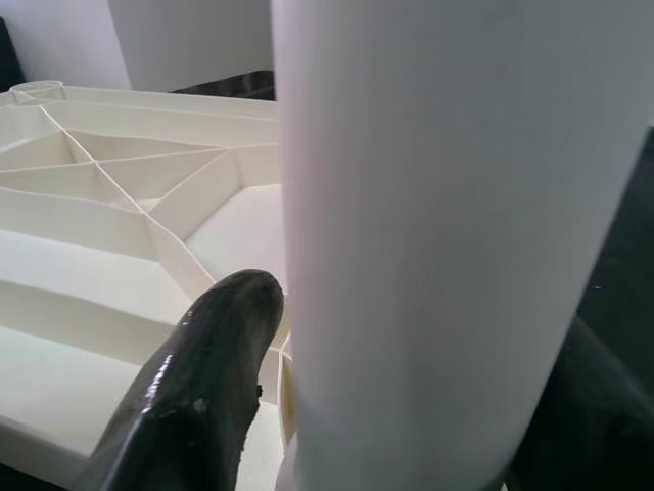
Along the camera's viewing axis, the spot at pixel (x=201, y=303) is 8 centimetres out.
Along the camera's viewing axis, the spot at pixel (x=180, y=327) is 7 centimetres out.
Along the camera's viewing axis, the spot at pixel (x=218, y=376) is 6 centimetres out.
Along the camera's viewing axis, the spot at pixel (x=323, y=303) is 6 centimetres out.
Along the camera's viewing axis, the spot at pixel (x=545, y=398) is 6 centimetres out.
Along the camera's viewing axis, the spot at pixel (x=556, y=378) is 6 centimetres out.
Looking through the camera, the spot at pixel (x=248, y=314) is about 8 centimetres away.
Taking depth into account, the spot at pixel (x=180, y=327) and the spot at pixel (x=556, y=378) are 6 centimetres apart.
